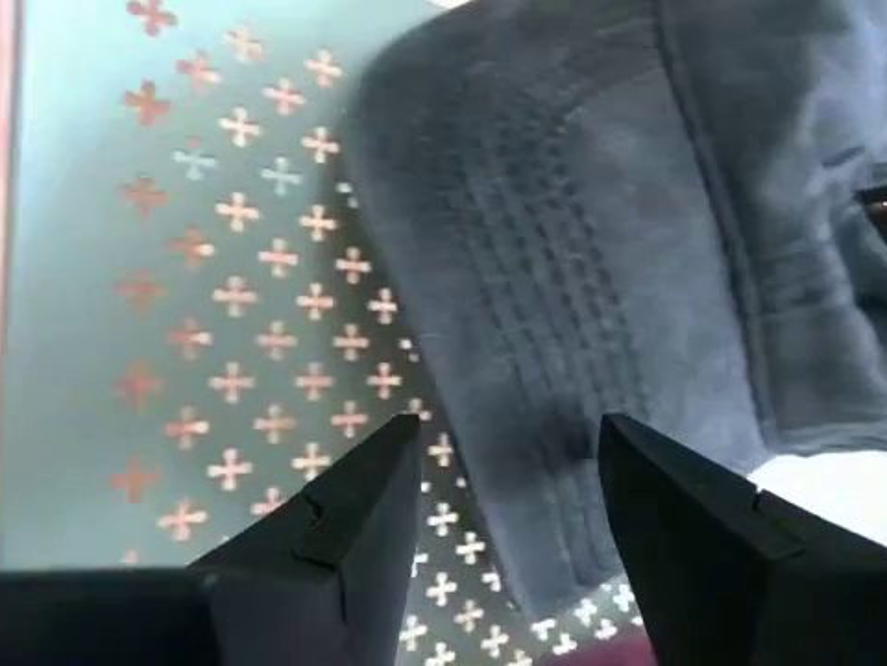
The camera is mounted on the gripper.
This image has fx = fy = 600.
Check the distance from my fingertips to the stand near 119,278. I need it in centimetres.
7.3 cm
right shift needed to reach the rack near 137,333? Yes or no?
No
